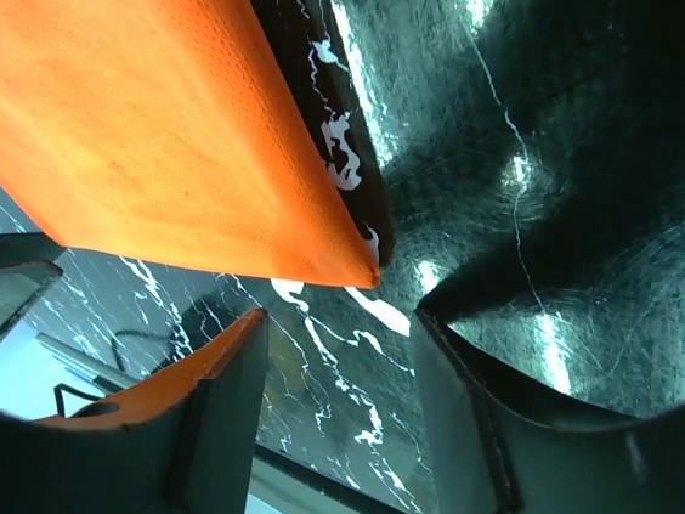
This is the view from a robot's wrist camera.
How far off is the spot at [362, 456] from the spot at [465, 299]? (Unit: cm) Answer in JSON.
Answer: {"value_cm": 16}
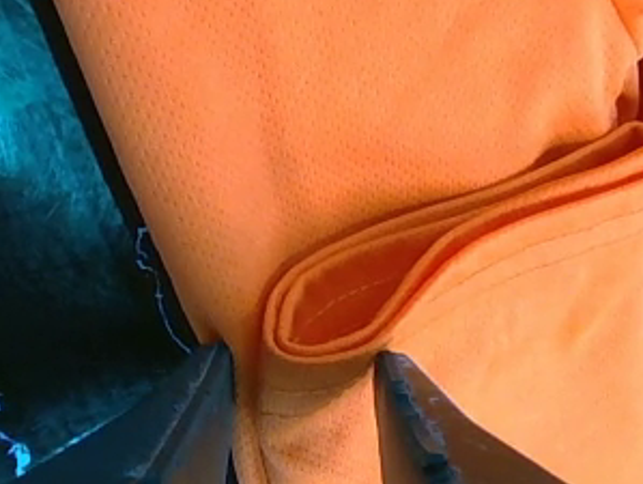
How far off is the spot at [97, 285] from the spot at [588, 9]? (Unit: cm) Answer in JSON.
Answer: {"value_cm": 11}
